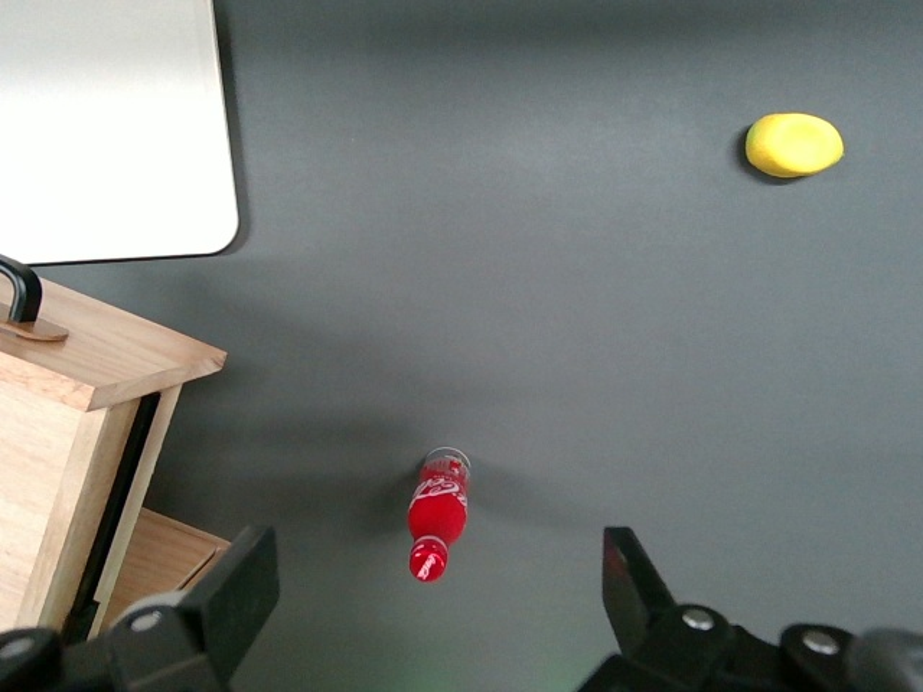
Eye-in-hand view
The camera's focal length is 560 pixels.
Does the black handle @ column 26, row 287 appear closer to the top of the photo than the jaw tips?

Yes.

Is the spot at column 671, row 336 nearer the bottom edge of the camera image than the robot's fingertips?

No.

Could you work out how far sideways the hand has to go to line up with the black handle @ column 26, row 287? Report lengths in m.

Taken left-right from the claw, the black handle @ column 26, row 287 is located 0.246m left.

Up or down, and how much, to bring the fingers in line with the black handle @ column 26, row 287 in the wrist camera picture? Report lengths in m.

Viewed through the wrist-mounted camera, the black handle @ column 26, row 287 is displaced vertically from the gripper's boresight by 0.066m up.

